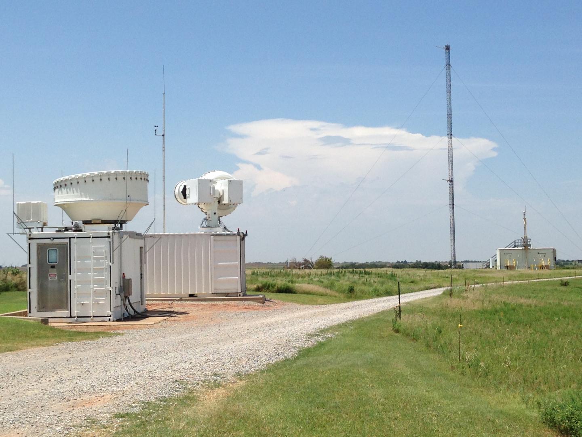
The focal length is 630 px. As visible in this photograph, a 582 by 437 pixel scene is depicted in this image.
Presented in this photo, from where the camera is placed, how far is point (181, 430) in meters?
7.34

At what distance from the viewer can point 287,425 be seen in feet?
25.9

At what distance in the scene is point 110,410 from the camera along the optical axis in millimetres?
8023

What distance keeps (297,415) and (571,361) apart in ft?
35.1

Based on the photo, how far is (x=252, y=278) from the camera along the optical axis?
38938mm

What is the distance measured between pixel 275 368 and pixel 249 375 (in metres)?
0.80

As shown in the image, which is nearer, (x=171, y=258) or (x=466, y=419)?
(x=466, y=419)

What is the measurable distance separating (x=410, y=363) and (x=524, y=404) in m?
2.31

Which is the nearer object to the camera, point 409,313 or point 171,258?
point 409,313

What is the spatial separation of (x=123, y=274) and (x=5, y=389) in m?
11.4

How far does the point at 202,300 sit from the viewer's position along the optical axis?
27266 mm

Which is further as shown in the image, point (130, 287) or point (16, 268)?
point (16, 268)

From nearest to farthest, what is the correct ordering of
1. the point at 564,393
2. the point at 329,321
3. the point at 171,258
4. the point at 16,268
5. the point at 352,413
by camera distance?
the point at 352,413 → the point at 564,393 → the point at 329,321 → the point at 171,258 → the point at 16,268

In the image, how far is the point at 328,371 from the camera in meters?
10.9

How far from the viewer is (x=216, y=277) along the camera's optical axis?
91.2 ft

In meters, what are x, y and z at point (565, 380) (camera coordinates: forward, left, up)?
(13.91, -6.06, -3.59)

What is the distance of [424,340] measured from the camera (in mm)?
16172

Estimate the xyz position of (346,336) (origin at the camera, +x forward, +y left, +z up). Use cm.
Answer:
(1606, -141, -300)

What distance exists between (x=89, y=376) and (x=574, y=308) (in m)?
23.1

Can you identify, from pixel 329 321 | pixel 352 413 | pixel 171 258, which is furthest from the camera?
pixel 171 258

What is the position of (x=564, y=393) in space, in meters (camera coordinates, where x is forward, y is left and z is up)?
(10.85, -4.72, -3.02)

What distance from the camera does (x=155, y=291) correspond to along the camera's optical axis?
1104 inches

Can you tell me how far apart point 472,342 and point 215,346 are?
7.46m
